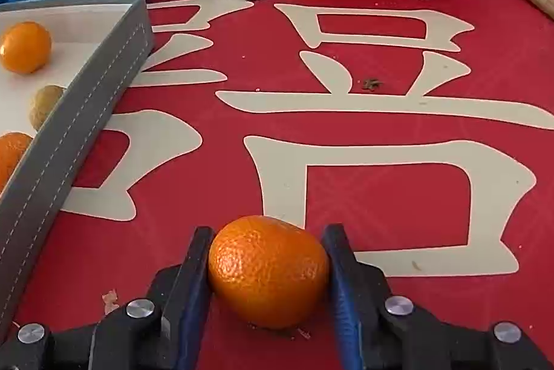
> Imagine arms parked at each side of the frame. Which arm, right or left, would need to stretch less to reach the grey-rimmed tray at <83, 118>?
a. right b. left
b. left
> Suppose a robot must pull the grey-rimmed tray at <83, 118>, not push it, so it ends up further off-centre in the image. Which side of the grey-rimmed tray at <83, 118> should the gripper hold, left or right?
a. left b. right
a. left
